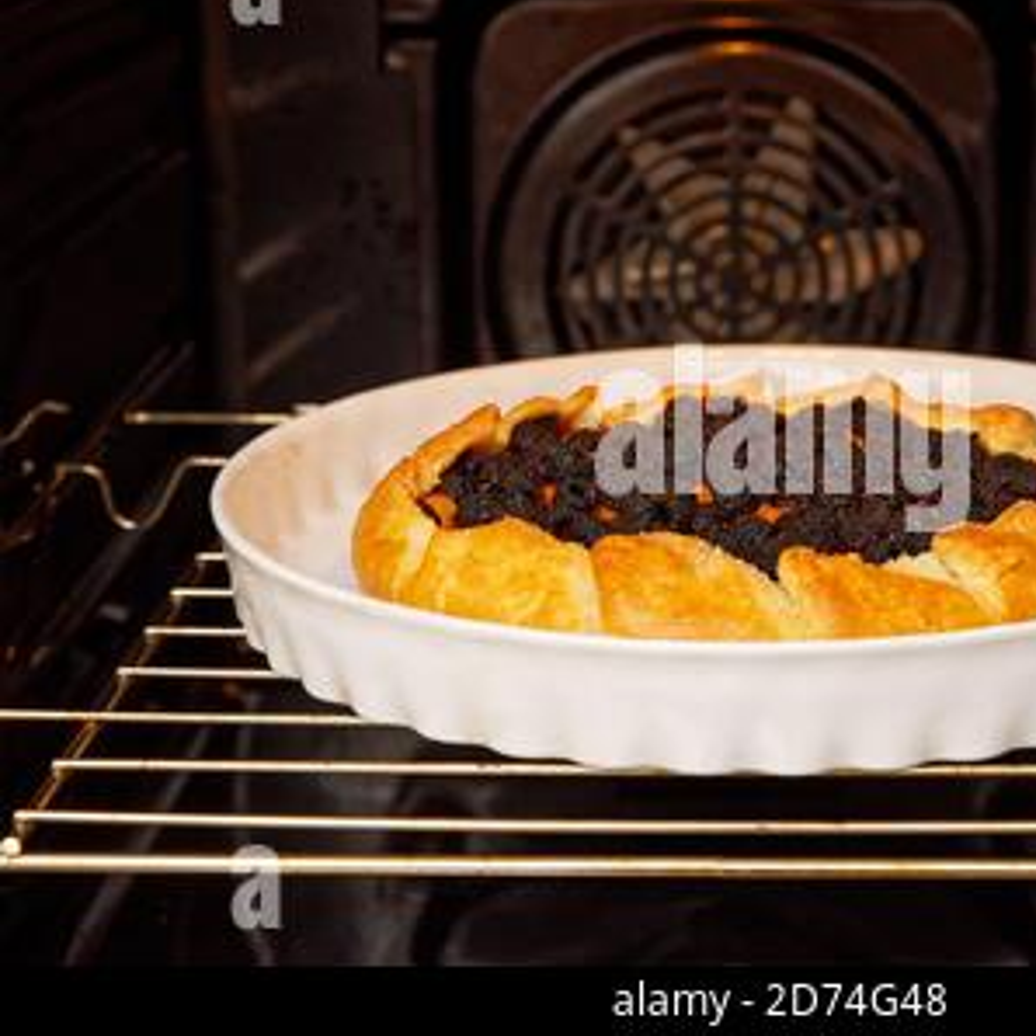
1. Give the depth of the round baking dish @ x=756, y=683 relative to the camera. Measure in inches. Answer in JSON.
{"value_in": 37.4}
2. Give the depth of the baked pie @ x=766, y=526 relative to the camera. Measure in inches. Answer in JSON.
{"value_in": 41.4}
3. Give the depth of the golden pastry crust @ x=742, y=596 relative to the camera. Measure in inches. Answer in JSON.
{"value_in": 39.3}
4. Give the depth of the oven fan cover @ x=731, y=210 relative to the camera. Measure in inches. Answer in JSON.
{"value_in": 51.8}
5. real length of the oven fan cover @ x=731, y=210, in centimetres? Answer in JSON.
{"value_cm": 17.1}
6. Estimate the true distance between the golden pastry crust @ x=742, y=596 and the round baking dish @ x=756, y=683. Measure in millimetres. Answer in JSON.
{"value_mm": 51}
